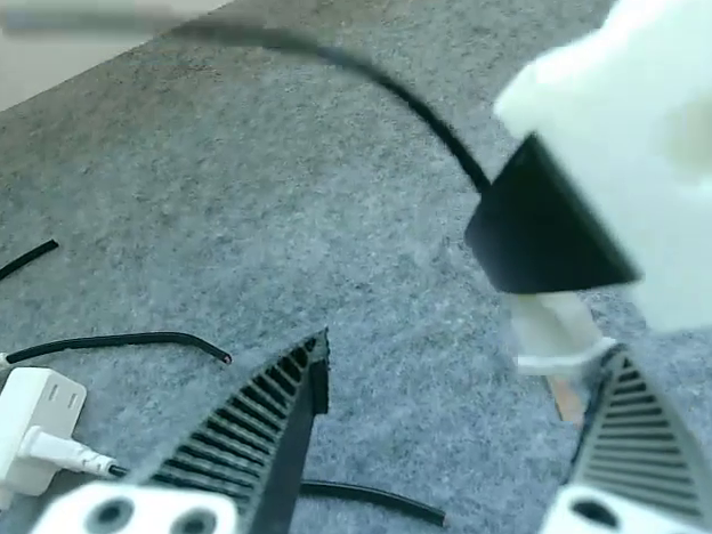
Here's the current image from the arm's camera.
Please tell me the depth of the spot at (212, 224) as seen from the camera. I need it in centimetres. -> 27.5
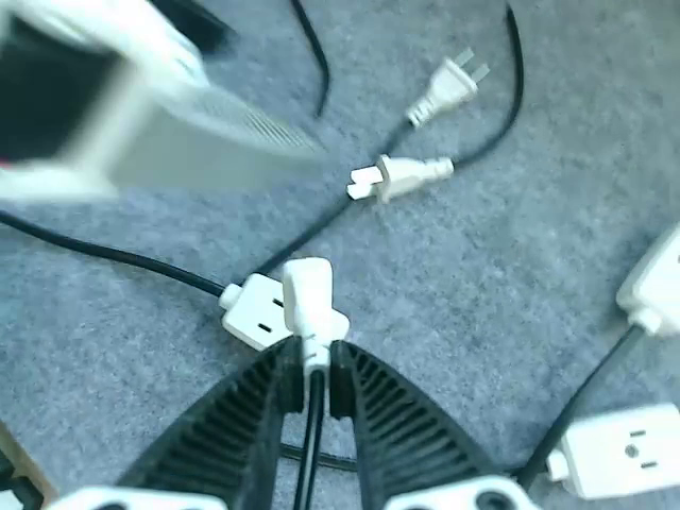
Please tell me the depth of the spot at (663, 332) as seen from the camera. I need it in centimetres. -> 21.1
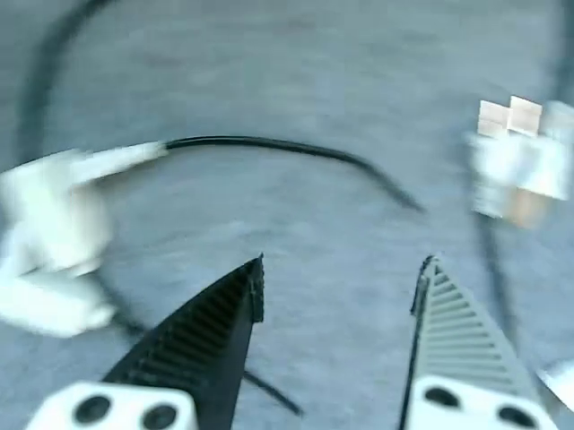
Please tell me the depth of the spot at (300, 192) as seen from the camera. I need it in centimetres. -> 19.2
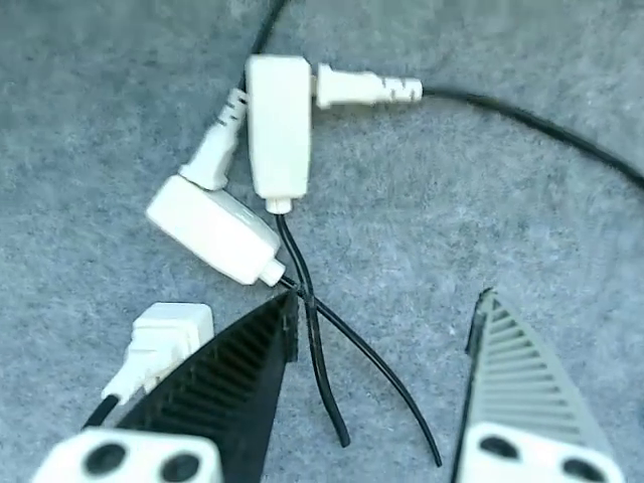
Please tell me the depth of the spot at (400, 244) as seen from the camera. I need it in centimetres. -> 19.0
